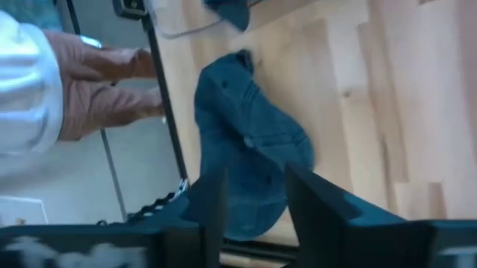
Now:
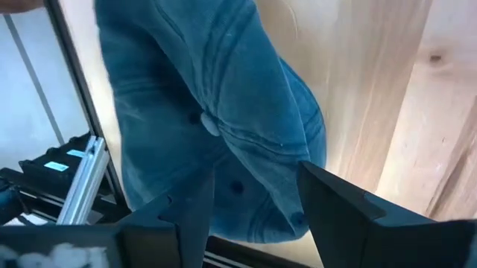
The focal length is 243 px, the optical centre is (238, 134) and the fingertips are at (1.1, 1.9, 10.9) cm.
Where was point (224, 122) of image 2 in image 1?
[255, 136]
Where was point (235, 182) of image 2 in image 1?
[266, 174]
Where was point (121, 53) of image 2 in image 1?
[206, 121]
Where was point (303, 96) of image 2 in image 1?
[293, 123]
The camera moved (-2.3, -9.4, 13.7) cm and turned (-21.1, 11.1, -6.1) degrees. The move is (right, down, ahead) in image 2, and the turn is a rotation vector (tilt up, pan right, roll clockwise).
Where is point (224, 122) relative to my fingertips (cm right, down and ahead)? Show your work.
Same point in image 1: (255, 136)
Lens distortion: small
Without the rotation = (255, 136) rotated by (21.1, -11.1, 6.1) degrees = (212, 42)
Parallax in y = 42 - 122 = -80 px
Pixels from centre = 42 - 134 = -92 px
Depth = (focal length * move down - pixels from centre * move ahead) / parallax = (243 * (-9.4) - (-92) * 13.7) / (-80) = (-2284.2 - (-1260.4)) / (-80) = -1023.8 / (-80) = 12.8 cm
Right of the camera = (x - centre x) * depth / focal length = (224 - 238) * 12.8 / 243 = -0.7 cm
Down from the camera = (y - centre y) * depth / focal length = (122 - 134) * 12.8 / 243 = -0.6 cm
From the fingertips = (right, down, depth) - fingertips = (-0.7, -0.6, 12.8) - (1.1, 1.9, 10.9) = (-1.8, -2.5, 1.9) cm
Between the fingers? no
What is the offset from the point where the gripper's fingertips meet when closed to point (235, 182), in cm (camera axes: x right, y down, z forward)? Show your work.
Same point in image 1: (266, 174)
Lens distortion: small
Without the rotation = (266, 174) rotated by (21.1, -11.1, 6.1) degrees = (219, 84)
Parallax in y = 84 - 182 = -98 px
Pixels from centre = 84 - 134 = -50 px
Depth = (focal length * move down - pixels from centre * move ahead) / parallax = (243 * (-9.4) - (-50) * 13.7) / (-98) = (-2284.2 - (-685)) / (-98) = -1599.2 / (-98) = 16.3 cm
Right of the camera = (x - centre x) * depth / focal length = (235 - 238) * 16.3 / 243 = -0.2 cm
Down from the camera = (y - centre y) * depth / focal length = (182 - 134) * 16.3 / 243 = 3.2 cm
From the fingertips = (right, down, depth) - fingertips = (-0.2, 3.2, 16.3) - (1.1, 1.9, 10.9) = (-1.3, 1.3, 5.4) cm
Between the fingers? no
